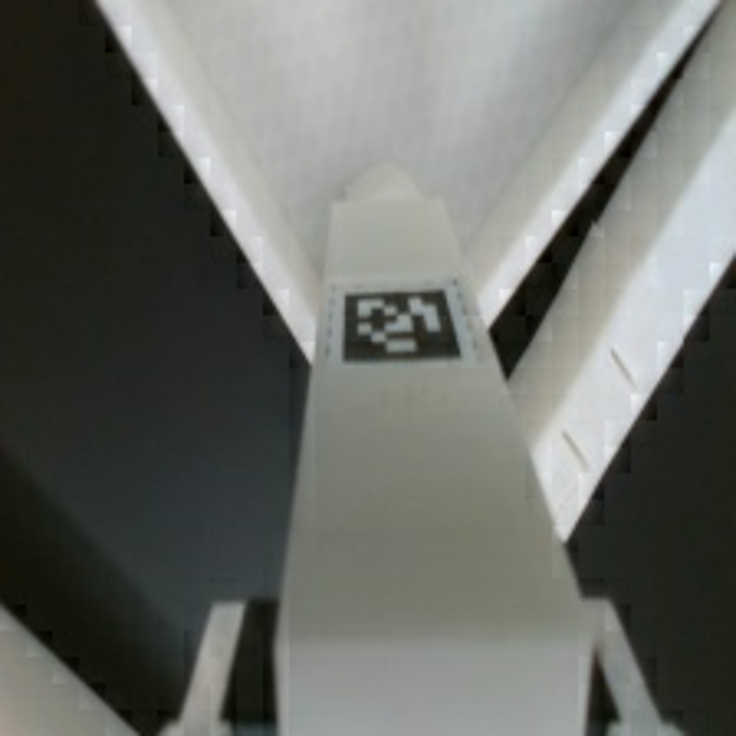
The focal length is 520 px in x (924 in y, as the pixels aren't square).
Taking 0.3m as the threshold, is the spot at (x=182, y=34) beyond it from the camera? Nope
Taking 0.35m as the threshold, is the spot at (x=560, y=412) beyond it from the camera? Nope
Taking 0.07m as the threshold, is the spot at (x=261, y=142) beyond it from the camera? Yep
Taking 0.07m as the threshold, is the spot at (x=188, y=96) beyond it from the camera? Yep
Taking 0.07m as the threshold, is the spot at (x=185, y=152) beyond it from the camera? Yep
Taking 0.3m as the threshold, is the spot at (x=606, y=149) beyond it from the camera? Nope
